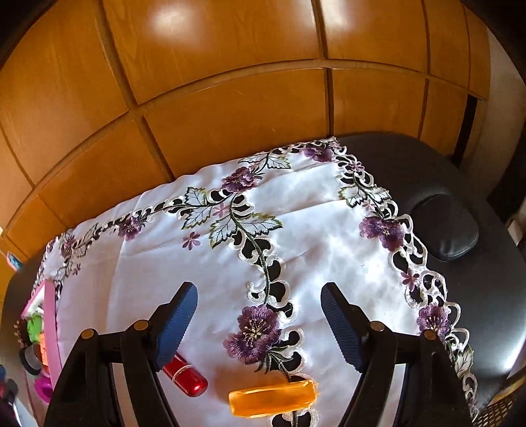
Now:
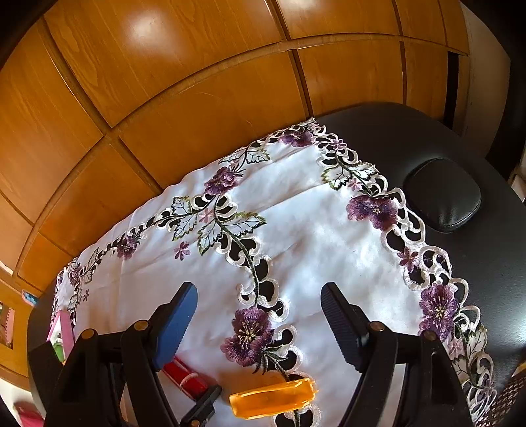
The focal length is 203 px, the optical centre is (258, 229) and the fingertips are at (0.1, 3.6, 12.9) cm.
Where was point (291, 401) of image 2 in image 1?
[291, 402]
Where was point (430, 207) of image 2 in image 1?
[432, 236]
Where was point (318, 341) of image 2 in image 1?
[324, 345]
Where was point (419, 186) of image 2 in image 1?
[424, 216]
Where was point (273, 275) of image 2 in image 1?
[285, 277]
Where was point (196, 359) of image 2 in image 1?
[194, 352]
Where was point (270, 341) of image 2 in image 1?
[276, 340]
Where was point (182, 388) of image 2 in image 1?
[175, 380]
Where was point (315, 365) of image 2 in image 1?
[318, 368]
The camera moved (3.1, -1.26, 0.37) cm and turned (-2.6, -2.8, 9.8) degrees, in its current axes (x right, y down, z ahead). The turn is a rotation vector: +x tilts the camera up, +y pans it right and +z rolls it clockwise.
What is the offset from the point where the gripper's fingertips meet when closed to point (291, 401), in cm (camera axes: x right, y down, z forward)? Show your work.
Match in image 1: (291, 402)
Lens distortion: too large to triangulate
Depth ≈ 12.6 cm
Right of the camera ≈ 2.8 cm
Down from the camera ≈ 14.9 cm
Offset = (right, down, depth) − fingertips = (2.8, 14.9, 12.6) − (0.1, 3.6, 12.9) = (2.7, 11.3, -0.3) cm
Would the fingertips close on that exact spot? no
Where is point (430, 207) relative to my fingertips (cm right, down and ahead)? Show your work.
Match in image 1: (432, 236)
Lens distortion: too large to triangulate
Depth ≈ 18.2 cm
Right of the camera ≈ 21.3 cm
Down from the camera ≈ -2.8 cm
Offset = (right, down, depth) − fingertips = (21.3, -2.8, 18.2) − (0.1, 3.6, 12.9) = (21.2, -6.4, 5.3) cm
Would the fingertips close on that exact spot? no
